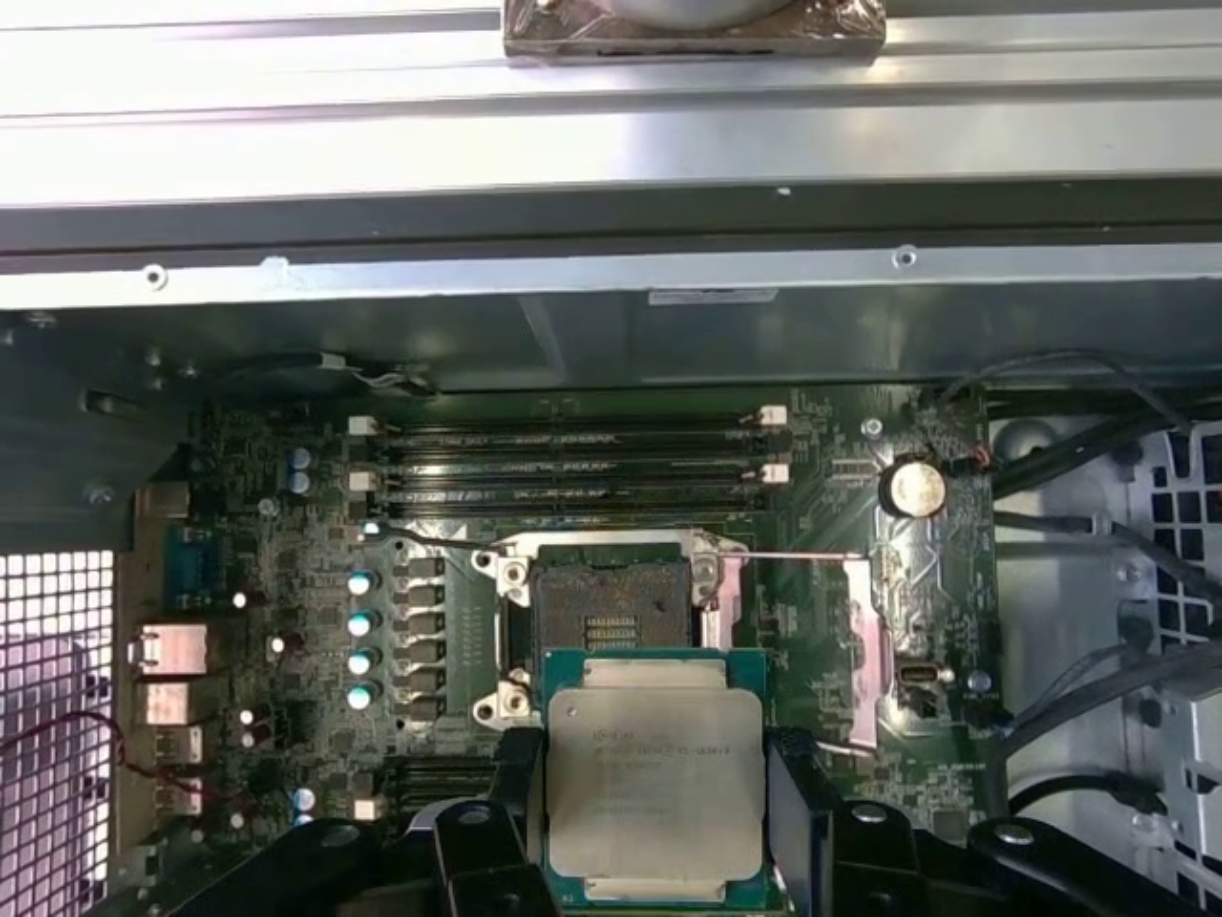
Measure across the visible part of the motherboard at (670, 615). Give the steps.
True span ~ 29.9 cm
Edge pixels: (158, 622), (996, 612)
Apparent span = sqrt((996 - 158)**2 + (622 - 612)**2) = 838 px
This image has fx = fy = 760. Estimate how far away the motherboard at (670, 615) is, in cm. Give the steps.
Distance from the camera = focal length * true span / apparent span = 760 * 29.9 / 838 = 27.1 cm
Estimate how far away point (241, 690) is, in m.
0.280
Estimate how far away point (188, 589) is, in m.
0.277
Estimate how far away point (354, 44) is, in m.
0.315
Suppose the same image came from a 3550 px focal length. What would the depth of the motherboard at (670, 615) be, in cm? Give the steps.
Distance from the camera = focal length * true span / apparent span = 3550 * 29.9 / 838 = 126.7 cm
